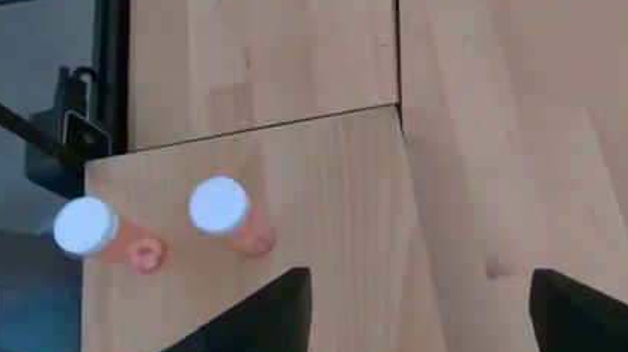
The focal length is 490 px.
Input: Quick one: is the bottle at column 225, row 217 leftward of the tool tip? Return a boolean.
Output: True
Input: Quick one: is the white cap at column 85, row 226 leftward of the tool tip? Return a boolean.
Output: True
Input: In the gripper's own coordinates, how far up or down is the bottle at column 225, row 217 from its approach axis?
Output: For the arm to point straight at the bottle at column 225, row 217, its up/down shift in the gripper's own frame is 2.5 centimetres down.
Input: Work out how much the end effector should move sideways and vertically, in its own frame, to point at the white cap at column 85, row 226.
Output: Move the gripper 14.5 centimetres left and 2.9 centimetres down.
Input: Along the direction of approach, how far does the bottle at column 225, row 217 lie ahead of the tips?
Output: Estimated 10.8 centimetres.
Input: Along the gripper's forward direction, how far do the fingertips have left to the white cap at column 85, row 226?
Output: About 10.8 centimetres along the axis.
